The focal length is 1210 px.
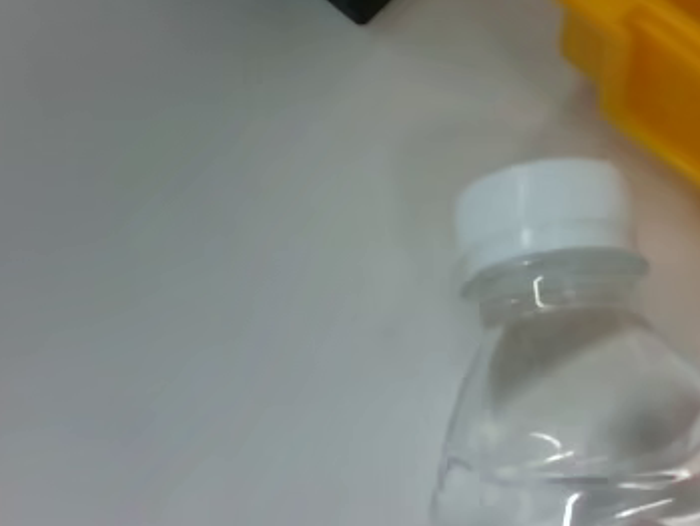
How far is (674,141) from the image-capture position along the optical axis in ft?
0.714

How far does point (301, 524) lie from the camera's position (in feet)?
0.770

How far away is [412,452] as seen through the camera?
237 mm

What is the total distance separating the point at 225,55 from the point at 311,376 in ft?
0.243

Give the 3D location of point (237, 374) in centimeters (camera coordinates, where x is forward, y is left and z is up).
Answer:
(24.4, 2.2, -2.2)

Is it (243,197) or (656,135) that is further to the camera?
(243,197)

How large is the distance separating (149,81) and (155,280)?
4.5 cm

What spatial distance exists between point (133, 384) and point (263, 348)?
27 millimetres

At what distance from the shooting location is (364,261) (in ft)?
0.815

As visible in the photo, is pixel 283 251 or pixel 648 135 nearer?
pixel 648 135

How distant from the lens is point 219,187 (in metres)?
0.256

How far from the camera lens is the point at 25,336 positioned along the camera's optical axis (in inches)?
9.82

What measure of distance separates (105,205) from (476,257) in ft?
0.288

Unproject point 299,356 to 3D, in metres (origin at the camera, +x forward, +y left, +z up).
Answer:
(0.244, 0.010, -0.019)

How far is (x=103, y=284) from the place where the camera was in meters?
0.251

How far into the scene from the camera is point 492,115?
25.6cm

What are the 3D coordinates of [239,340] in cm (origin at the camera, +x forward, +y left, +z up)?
(24.6, 2.2, -1.6)

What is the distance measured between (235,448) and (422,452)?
1.44 inches

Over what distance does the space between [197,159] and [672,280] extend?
0.332 ft

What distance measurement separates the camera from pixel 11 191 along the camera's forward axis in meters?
0.259
